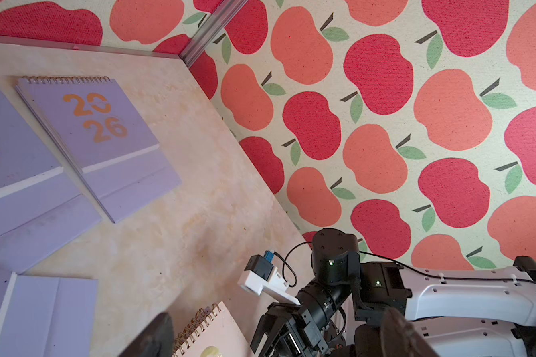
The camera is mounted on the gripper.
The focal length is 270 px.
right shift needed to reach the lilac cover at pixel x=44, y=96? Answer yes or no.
No

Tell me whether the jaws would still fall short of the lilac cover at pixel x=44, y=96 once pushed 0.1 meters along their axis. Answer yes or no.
Yes

